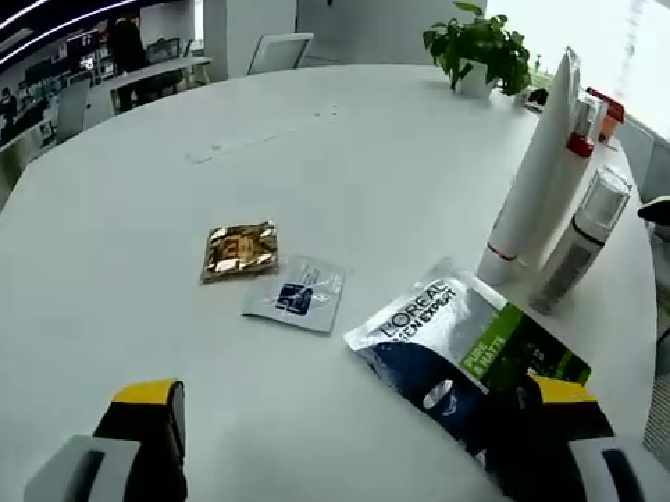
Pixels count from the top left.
Q1. Is distance camera to the white round table at column 321, row 141 smaller than 20 cm? (yes/no)
A1. no

Q2. Tell me how far into the scene the potted plant at column 478, row 47 sits, measured from the camera.
A2. 62.6 cm

Q3. Who is nearer to the camera, the tall white tube at column 537, row 168 or the small silver sample sachet at column 296, row 295?
A3. the tall white tube

Q4. How far apart, point to point, are the small silver sample sachet at column 296, row 295 and the white round table at column 321, row 141?
A4. 28.2 cm

Q5. What's the extra depth of the point at column 245, row 131 beyond the gold foil sachet at column 239, row 249?
A5. 20.7 cm

Q6. How far is the slim silver-capped bottle at column 583, row 239 from me, looking through this camera?
A6. 14.4 cm

Q7. Is the point at column 193, row 47 nearer the camera than the point at column 270, row 139, or is it the reverse?
A7. the point at column 270, row 139

Q8. How much greater is the camera distance to the point at column 238, row 66 than to the point at column 496, row 264?
A8. 199.1 cm

